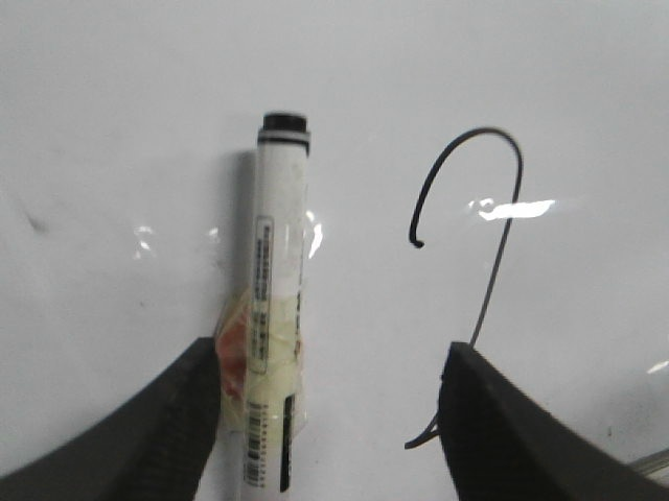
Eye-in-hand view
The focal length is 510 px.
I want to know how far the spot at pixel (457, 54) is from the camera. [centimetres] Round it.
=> 19 centimetres
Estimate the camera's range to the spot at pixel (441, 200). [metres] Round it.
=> 0.20 metres
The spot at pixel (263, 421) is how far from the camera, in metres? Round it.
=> 0.15 metres
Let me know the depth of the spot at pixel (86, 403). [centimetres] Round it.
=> 16 centimetres
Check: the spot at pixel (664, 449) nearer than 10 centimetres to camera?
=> no
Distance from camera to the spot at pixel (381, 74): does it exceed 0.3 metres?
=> no
